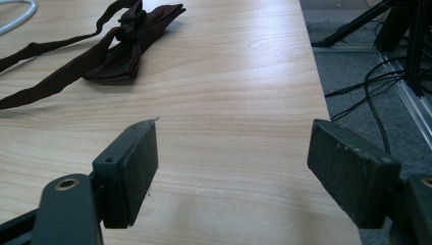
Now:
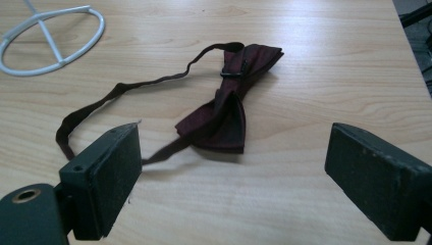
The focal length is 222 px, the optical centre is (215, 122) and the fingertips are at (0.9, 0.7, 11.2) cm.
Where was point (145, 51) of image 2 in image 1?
[70, 25]
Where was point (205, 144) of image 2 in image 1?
[96, 76]
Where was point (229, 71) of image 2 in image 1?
[124, 17]
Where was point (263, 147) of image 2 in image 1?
[156, 78]
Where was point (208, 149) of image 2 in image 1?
[99, 81]
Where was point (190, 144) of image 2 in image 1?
[80, 77]
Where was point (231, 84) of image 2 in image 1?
[125, 26]
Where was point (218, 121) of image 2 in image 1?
[114, 57]
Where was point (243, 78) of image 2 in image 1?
[140, 24]
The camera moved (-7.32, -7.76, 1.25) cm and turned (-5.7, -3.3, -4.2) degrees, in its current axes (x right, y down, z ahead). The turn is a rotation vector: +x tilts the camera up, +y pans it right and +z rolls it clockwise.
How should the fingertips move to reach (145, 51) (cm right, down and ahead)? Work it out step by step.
Match in image 1: (70, 25)
Lens distortion: small
Without the rotation = (70, 25) rotated by (5.7, 3.3, 4.2) degrees = (89, -9)
Disparity in y = -9 - 51 = -60 px
Pixels from centre = -9 - 122 = -131 px
Depth = (focal length · move down - pixels from centre · move ahead) / disparity = (222 · (-7.76) - (-131) · 1.25) / (-60) = (-1722.72 - (-163.75)) / (-60) = -1558.97 / (-60) = 26.0 cm
Right of the camera = (x - centre x) · depth / focal length = (145 - 215) · 26.0 / 222 = -8.2 cm
Down from the camera = (y - centre y) · depth / focal length = (51 - 122) · 26.0 / 222 = -8.3 cm
Offset = (right, down, depth) - fingertips = (-8.2, -8.3, 26.0) - (0.9, 0.7, 11.2) = (-9.1, -9.0, 14.8) cm
Between the fingers? no
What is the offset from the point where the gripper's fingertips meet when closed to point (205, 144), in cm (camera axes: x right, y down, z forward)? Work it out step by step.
Match in image 1: (96, 76)
Lens distortion: small
Without the rotation = (96, 76) rotated by (5.7, 3.3, 4.2) degrees = (113, 46)
Disparity in y = 46 - 144 = -98 px
Pixels from centre = 46 - 122 = -76 px
Depth = (focal length · move down - pixels from centre · move ahead) / disparity = (222 · (-7.76) - (-76) · 1.25) / (-98) = (-1722.72 - (-95)) / (-98) = -1627.72 / (-98) = 16.6 cm
Right of the camera = (x - centre x) · depth / focal length = (205 - 215) · 16.6 / 222 = -0.7 cm
Down from the camera = (y - centre y) · depth / focal length = (144 - 122) · 16.6 / 222 = 1.6 cm
Offset = (right, down, depth) - fingertips = (-0.7, 1.6, 16.6) - (0.9, 0.7, 11.2) = (-1.6, 0.9, 5.4) cm
Between the fingers? no
